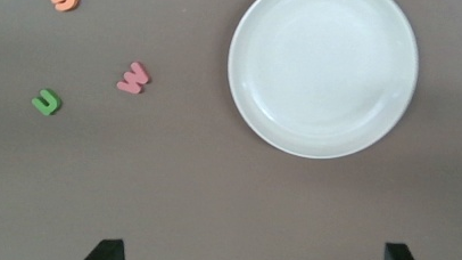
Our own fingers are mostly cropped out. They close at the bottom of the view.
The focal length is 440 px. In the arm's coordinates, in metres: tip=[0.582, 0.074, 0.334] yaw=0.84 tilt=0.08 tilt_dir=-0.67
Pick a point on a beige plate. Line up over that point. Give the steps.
Beige plate: pixel (323, 65)
Going straight down, the gripper lands at: (273, 88)
Offset right in the image ≈ 0.056 m
Offset up in the image ≈ 0.025 m
Image right, in the arm's axes = (cos(yaw), sin(yaw)) = (cos(0.84), sin(0.84)) = (0.667, 0.745)
Image up, in the arm's axes = (-sin(yaw), cos(yaw)) = (-0.745, 0.667)
Move = offset right × image right + offset up × image up = 0.056 × (0.667, 0.745) + 0.025 × (-0.745, 0.667) = (0.019, 0.058) m
New position = tip + move = (0.582, 0.074) + (0.019, 0.058) = (0.601, 0.132) m
Length of the move = √(0.019² + 0.058²) = 0.061 m
Lined up already (within 0.02 m)? 0.061 ≥ 0.02, so no
